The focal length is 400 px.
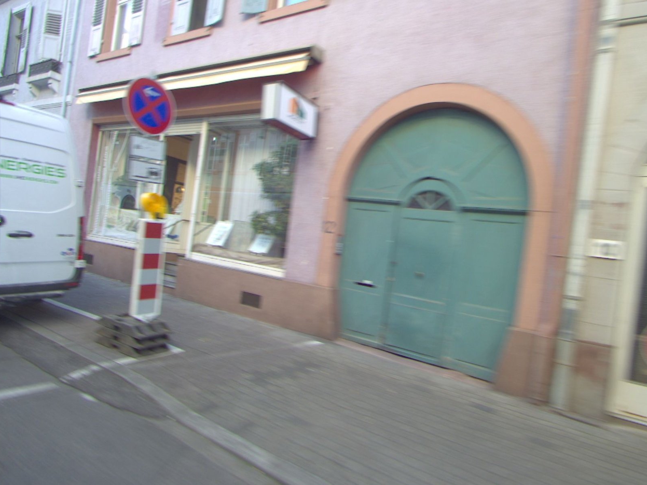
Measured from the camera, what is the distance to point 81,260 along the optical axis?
551 cm

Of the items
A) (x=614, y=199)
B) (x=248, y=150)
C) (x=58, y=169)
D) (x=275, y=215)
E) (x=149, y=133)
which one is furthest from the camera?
(x=248, y=150)

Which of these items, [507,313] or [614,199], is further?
[507,313]

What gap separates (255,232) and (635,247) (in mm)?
5445

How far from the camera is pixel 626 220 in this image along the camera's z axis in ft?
12.9

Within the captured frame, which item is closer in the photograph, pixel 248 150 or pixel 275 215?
pixel 275 215

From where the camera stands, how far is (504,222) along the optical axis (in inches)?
188

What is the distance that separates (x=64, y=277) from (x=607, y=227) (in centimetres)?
645

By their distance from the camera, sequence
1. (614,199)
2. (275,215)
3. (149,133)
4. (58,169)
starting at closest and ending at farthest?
(614,199) < (149,133) < (58,169) < (275,215)

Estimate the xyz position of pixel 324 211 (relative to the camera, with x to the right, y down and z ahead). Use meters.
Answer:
(0.02, -0.44, 6.00)

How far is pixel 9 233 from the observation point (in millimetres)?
4785

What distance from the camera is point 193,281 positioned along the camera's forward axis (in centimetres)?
751

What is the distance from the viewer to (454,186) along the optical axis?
515cm

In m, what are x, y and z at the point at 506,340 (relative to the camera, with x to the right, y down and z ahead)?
(2.19, 1.13, 4.61)

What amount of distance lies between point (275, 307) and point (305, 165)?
7.22ft

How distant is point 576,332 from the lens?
3.97 m

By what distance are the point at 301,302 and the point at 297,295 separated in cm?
12

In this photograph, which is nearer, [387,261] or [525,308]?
[525,308]

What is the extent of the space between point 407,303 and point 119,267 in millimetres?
6559

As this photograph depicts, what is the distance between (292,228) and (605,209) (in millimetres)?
4113

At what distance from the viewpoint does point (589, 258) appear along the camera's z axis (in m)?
4.07

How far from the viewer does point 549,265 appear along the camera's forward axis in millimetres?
4276

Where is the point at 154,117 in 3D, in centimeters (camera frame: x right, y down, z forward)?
(-187, -133, 457)
